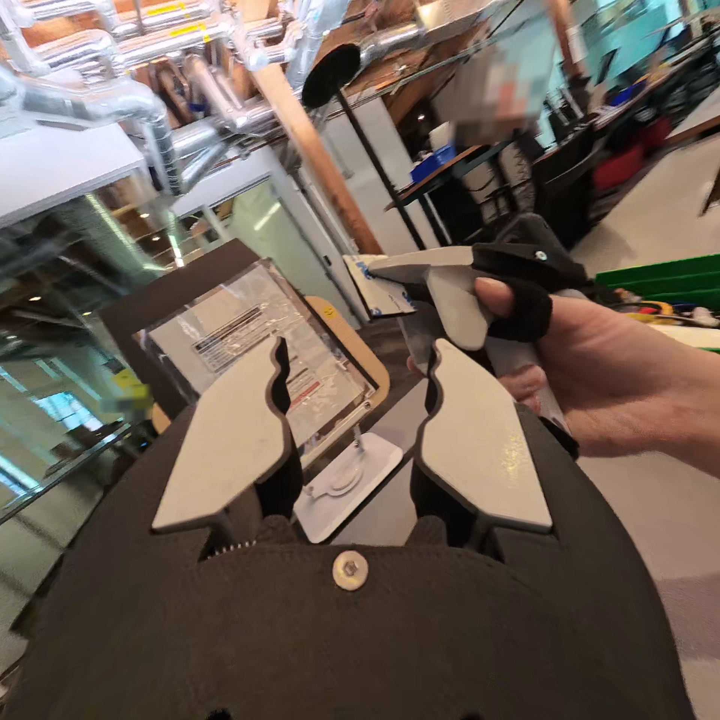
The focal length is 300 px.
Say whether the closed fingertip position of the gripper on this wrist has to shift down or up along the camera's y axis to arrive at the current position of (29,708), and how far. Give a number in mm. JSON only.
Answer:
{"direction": "down", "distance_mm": 54}

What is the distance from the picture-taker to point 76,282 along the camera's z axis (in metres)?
4.710

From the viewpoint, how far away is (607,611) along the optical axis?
49 mm

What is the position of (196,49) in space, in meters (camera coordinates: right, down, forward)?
(-1.454, -2.763, 2.690)

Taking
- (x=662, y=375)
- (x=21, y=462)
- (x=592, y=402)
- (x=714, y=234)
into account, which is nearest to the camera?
(x=662, y=375)

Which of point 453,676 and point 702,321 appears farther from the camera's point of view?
point 702,321

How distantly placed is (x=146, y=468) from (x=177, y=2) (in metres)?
3.487

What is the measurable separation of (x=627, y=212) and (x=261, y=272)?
49.04 inches

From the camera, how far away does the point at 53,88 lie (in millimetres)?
1826

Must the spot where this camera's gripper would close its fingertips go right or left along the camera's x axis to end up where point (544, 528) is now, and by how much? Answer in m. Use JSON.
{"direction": "right", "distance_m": 0.038}

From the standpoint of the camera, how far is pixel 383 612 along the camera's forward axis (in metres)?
0.045

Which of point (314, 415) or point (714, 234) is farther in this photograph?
point (714, 234)

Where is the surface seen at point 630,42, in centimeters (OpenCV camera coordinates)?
(379.5, -444.1, 423.1)

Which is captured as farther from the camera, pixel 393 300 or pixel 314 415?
pixel 314 415

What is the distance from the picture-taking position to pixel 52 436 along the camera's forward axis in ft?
16.113

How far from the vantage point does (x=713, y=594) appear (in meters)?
0.236

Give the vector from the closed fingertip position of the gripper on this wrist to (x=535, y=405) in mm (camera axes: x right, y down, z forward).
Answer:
(95, 33, 17)

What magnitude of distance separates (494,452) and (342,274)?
4.478 m

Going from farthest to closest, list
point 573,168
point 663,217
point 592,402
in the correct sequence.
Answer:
point 573,168 → point 663,217 → point 592,402

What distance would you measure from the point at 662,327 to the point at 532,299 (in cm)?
36.3

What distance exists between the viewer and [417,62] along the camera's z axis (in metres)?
4.662

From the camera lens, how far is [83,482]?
4.561 metres

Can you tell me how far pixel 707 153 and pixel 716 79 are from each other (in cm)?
538.6

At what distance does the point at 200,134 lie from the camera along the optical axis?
2.868m

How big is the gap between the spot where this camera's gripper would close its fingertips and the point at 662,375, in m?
0.146

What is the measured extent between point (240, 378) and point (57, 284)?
20.919ft

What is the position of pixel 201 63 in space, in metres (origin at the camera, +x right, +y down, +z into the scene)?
(-1.336, -2.496, 2.546)
